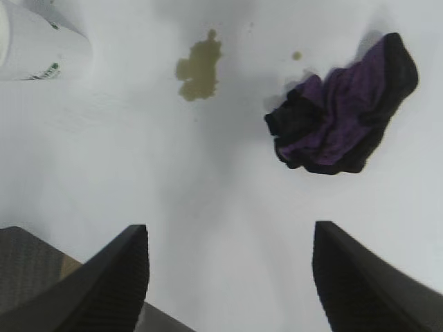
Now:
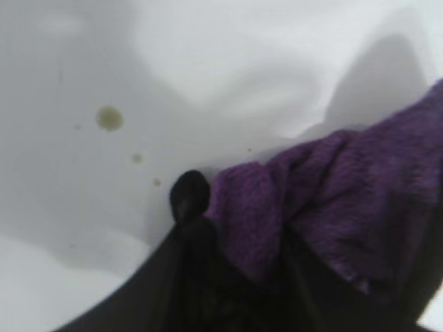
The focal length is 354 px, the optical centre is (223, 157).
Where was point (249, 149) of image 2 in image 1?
[341, 62]
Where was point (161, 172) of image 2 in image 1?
[304, 75]
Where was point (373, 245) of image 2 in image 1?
[387, 85]
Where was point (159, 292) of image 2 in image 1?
on the gripper
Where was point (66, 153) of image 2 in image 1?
[269, 70]
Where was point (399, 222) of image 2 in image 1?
[397, 75]
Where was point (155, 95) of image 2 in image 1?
[304, 44]
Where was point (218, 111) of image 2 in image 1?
[329, 48]
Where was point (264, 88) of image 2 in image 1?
[348, 37]
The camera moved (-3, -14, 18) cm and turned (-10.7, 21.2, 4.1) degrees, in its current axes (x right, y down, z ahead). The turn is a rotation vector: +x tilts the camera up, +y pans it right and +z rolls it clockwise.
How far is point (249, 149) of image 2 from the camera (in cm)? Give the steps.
Same point in image 1: (341, 62)
Lens distortion: small
Corrected for the turn = (341, 62) rotated by (10.7, -21.2, -4.1) degrees = (199, -11)
Shift in y = -11 - 149 = -160 px
Pixels from centre = -11 - 157 = -168 px
Depth = (focal length * move down - pixels from centre * move ahead) / shift = (354 * (-14) - (-168) * 18) / (-160) = (-4956 - (-3024)) / (-160) = -1932 / (-160) = 12.1 cm
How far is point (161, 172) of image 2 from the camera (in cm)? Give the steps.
Same point in image 1: (304, 75)
Lens distortion: small
Corrected for the turn = (304, 75) rotated by (10.7, -21.2, -4.1) degrees = (163, 1)
Shift in y = 1 - 172 = -171 px
Pixels from centre = 1 - 157 = -156 px
Depth = (focal length * move down - pixels from centre * move ahead) / shift = (354 * (-14) - (-156) * 18) / (-171) = (-4956 - (-2808)) / (-171) = -2148 / (-171) = 12.6 cm
